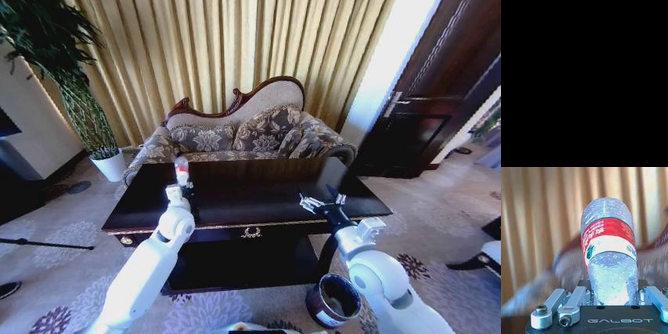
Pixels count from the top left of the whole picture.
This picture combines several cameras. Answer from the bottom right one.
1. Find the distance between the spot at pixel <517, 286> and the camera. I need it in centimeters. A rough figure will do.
238 cm.
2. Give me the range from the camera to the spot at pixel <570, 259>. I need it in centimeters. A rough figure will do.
Somewhere near 166 cm.
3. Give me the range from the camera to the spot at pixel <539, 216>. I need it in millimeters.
The depth is 2273 mm.
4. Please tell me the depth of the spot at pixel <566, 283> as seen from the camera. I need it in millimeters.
Estimated at 1441 mm.
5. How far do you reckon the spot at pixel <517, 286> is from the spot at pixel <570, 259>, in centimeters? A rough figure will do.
roughly 96 cm
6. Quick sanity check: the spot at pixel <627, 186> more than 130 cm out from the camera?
Yes.
